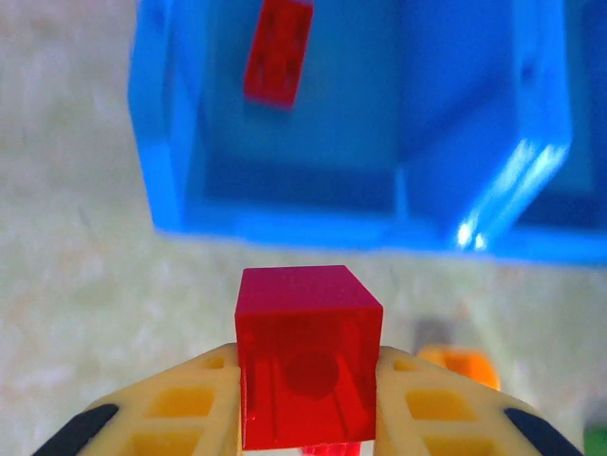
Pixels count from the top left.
(1) Is it pixel (180, 104) or the red lego brick at (308, 356) that's farther from the camera?
Solution: pixel (180, 104)
(2) Is it pixel (551, 59) or pixel (66, 387) that's farther from the camera?
Solution: pixel (66, 387)
(3) Is it pixel (522, 363) or pixel (14, 320) that's farther from the camera?
Solution: pixel (522, 363)
(4) Measure the straight-line distance from pixel (522, 363) to the red lego brick at (308, 356). I need it in centimeters. Digits only.
Solution: 23.2
(5) Tell me the distance from the viewpoint to pixel (43, 46). I need it in centimeters. Digits only.
Solution: 22.7
(6) How far are pixel (66, 387) and pixel (180, 104) from each other (centimeters)? Digits only.
Solution: 16.6
(7) Estimate the distance between the camera and pixel (216, 252). I need it in centimeters. Digits only.
Solution: 22.5
(8) How much distance lies between pixel (43, 46) and pixel (216, 252), point to point (centimeters)? Digits only.
Solution: 16.6
